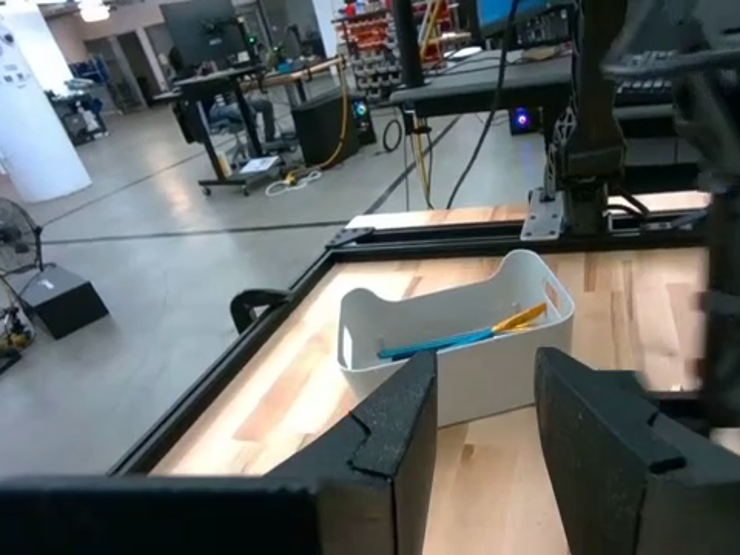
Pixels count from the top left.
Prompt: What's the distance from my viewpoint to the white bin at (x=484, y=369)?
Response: 15.4 in.

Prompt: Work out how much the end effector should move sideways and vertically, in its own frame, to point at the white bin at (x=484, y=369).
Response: Right: 0.9 in, down: 5.6 in.

